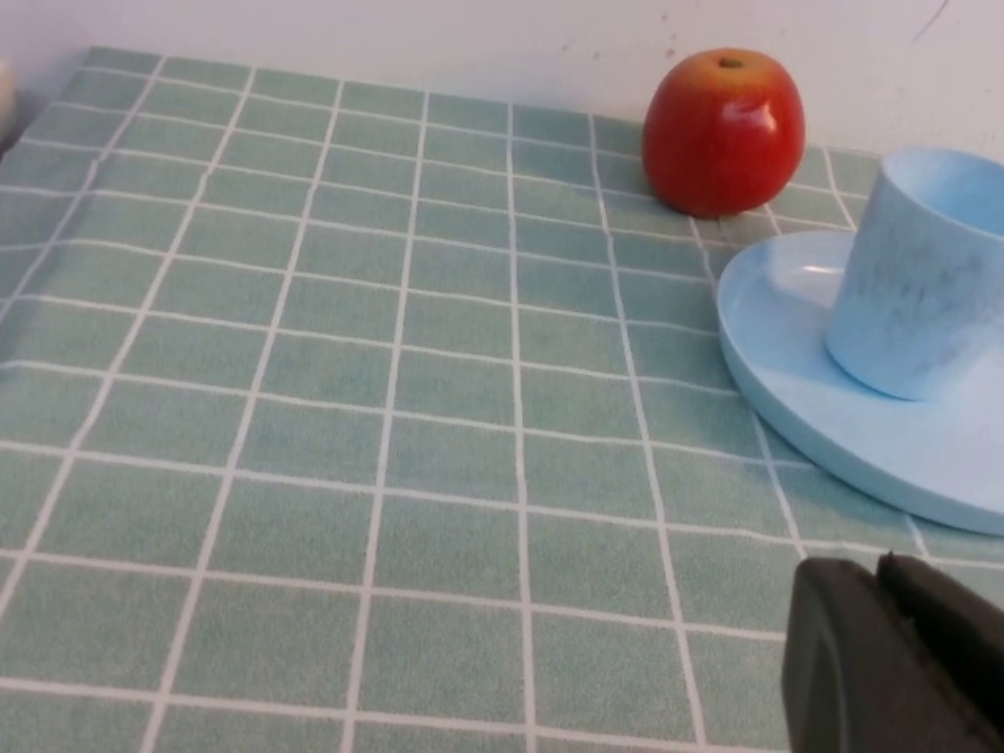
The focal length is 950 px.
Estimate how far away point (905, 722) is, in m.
0.079
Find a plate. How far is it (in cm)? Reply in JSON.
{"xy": [929, 458], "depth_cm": 37.5}
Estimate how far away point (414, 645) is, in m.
0.272
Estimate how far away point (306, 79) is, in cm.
55.5
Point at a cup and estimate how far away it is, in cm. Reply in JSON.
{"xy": [918, 309], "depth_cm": 37.2}
